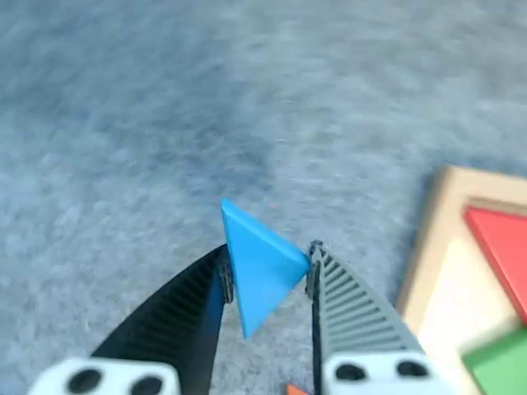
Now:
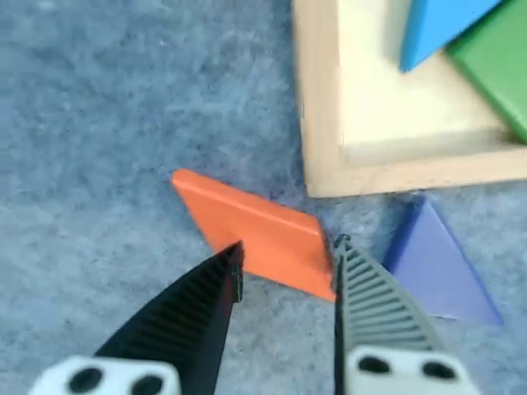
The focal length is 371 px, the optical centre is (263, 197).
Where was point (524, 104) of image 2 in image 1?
out of view
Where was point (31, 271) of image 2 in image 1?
out of view
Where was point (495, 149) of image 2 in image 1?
out of view
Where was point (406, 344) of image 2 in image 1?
on the gripper
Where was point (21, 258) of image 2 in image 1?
out of view
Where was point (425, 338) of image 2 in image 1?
on the gripper
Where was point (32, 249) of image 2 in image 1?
out of view
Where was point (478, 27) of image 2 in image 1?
[484, 357]
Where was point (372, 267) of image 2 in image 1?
on the gripper
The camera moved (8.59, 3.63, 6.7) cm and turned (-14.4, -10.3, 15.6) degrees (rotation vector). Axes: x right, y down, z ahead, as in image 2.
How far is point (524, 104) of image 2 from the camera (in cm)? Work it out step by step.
Same point in image 1: out of view, so can't triangulate
Estimated depth ≈ 9.0 cm
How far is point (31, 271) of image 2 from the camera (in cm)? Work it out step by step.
Same point in image 1: out of view, so can't triangulate
Estimated depth ≈ 13.9 cm
